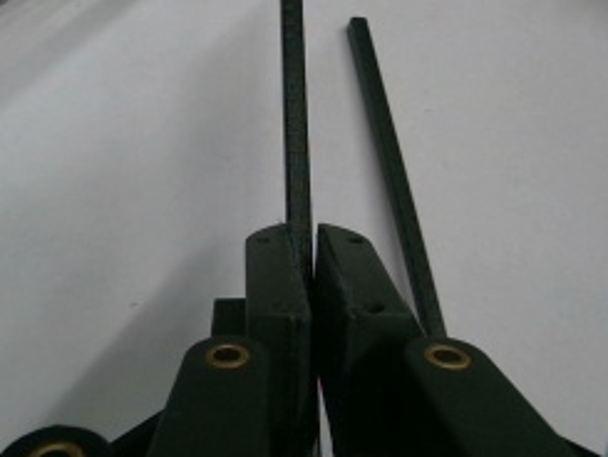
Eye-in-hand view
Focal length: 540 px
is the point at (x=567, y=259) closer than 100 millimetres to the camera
nope
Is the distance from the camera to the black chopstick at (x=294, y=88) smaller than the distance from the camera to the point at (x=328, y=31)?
yep
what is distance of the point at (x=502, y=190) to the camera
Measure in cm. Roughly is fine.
18
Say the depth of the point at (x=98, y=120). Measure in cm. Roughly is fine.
15
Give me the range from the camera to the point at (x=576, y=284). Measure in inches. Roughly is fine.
7
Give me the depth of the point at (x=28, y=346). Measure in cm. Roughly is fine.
12
